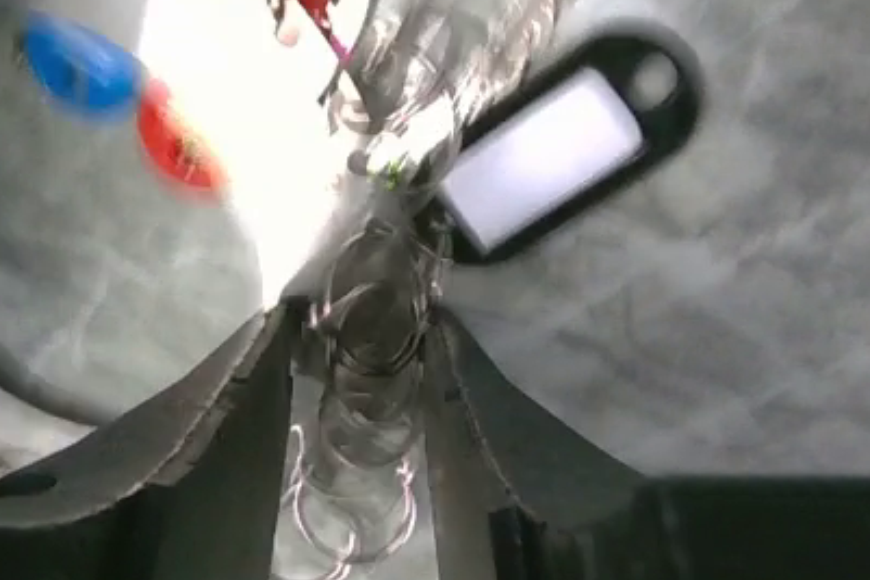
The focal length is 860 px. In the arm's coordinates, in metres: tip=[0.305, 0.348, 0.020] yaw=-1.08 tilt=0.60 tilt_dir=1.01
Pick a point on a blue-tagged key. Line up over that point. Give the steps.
Blue-tagged key: pixel (94, 74)
Spot straight below the gripper: (361, 317)
Gap right in the image ≈ -0.051 m
Gap up in the image ≈ 0.041 m
Image right, in the arm's axes = (cos(yaw), sin(yaw)) = (cos(-1.08), sin(-1.08)) = (0.471, -0.882)
Image up, in the arm's axes = (-sin(yaw), cos(yaw)) = (0.882, 0.471)
Move = gap right × image right + gap up × image up = -0.051 × (0.471, -0.882) + 0.041 × (0.882, 0.471) = (0.012, 0.064) m
Goal = tip + move = (0.305, 0.348) + (0.012, 0.064) = (0.317, 0.412) m
Distance to move = √(0.012² + 0.064²) = 0.065 m
Lined up to begin with (within 0.02 m)? 0.065 ≥ 0.02, so no
